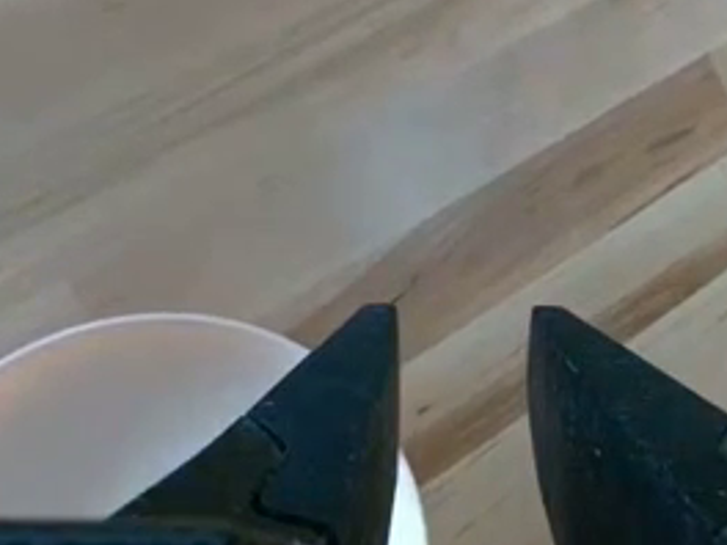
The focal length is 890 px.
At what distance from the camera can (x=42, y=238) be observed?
0.297 m

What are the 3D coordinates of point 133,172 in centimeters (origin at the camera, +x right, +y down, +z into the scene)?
(-7.8, -3.5, 30.5)

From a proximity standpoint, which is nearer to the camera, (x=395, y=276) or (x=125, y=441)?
(x=125, y=441)

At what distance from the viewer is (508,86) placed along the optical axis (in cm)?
35.0

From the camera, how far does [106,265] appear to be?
0.304m

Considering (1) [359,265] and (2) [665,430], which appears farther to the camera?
(1) [359,265]

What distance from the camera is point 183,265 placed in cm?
31.3

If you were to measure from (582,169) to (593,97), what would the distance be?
0.100ft

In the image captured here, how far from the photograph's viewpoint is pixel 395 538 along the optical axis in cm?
32.9

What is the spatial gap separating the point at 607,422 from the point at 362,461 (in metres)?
0.023

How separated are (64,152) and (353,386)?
0.797ft

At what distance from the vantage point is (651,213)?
1.227ft

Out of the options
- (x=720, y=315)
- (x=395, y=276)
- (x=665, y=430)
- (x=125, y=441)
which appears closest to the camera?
(x=665, y=430)

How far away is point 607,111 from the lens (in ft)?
1.197

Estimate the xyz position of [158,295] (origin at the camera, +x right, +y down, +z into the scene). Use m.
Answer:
(-0.070, 0.007, 0.311)

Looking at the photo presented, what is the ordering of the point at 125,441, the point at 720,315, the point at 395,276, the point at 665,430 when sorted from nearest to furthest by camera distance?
the point at 665,430, the point at 125,441, the point at 395,276, the point at 720,315

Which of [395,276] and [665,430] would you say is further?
[395,276]

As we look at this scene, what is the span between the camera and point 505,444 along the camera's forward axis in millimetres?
356

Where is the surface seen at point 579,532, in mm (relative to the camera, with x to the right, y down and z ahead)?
(21, 25, 87)

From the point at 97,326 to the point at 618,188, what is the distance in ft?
0.696

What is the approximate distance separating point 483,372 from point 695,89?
0.156 meters

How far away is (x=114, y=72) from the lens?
0.989ft

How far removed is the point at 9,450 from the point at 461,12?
0.224 metres
